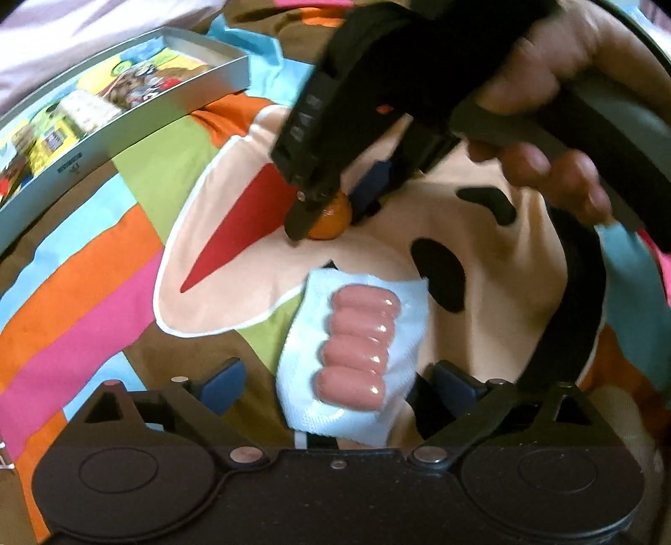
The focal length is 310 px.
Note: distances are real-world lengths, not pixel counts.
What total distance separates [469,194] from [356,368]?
0.12 m

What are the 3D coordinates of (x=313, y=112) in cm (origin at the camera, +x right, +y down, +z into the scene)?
(-0.9, -6.2, 9.9)

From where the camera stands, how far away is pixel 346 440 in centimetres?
12.2

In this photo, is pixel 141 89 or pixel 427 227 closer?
pixel 427 227

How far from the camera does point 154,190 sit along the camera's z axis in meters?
0.19

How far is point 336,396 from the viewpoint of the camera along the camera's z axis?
0.13 meters

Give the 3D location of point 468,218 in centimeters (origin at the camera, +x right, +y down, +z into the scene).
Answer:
(7.2, -3.9, 16.1)

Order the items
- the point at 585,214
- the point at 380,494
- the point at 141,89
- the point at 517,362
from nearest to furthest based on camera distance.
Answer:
1. the point at 380,494
2. the point at 585,214
3. the point at 517,362
4. the point at 141,89

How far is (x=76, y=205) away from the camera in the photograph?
16.8 cm

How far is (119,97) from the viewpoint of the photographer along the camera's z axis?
192mm

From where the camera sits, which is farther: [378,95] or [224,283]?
[224,283]

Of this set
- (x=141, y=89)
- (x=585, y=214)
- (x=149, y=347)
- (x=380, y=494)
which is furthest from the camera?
(x=141, y=89)

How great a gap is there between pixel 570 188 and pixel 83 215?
281 millimetres

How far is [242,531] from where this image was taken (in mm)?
38

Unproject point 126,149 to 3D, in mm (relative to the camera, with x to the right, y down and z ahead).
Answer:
(-173, -113, 193)

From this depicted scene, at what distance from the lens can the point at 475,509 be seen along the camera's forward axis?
41mm

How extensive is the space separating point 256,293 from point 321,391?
72 millimetres

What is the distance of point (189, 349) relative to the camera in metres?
0.15

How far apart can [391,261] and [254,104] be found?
0.596ft

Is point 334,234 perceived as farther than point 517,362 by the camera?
Yes

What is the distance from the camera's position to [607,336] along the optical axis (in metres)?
0.12

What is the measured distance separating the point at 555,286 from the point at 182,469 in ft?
0.62

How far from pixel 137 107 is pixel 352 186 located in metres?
0.18
